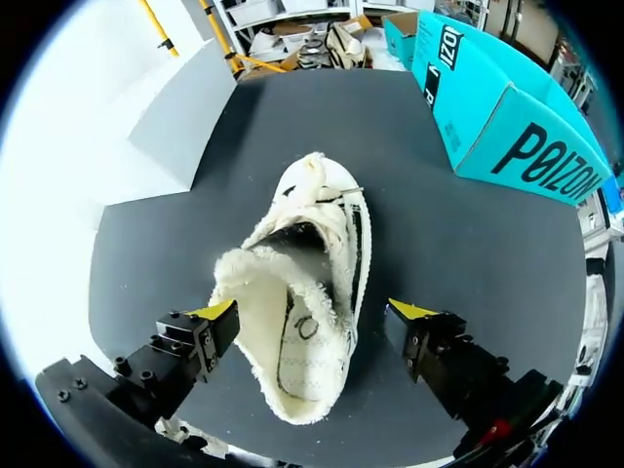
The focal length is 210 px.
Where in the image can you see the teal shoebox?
[507, 128]

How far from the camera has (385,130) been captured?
254 mm

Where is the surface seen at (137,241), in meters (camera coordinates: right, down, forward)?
(-0.319, 0.017, 0.274)

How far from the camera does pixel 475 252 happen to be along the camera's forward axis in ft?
0.606

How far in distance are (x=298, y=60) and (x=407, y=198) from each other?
5.515 ft

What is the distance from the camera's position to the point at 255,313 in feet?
0.453

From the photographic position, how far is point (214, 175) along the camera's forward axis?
0.278 meters

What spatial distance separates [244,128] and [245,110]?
0.178 feet

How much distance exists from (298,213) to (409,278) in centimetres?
13.6

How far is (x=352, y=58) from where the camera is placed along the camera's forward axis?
1.128 metres

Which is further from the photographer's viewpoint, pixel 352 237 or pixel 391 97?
pixel 391 97

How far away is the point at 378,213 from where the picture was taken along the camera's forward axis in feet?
0.720

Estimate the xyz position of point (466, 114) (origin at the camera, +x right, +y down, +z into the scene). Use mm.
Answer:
(175, -134, 157)

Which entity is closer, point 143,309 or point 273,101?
point 143,309

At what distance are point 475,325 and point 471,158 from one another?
7.57 inches

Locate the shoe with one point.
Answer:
(304, 293)

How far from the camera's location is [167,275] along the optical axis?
24.1 centimetres

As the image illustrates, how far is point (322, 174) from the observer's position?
15.1cm

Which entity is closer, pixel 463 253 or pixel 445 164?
pixel 463 253
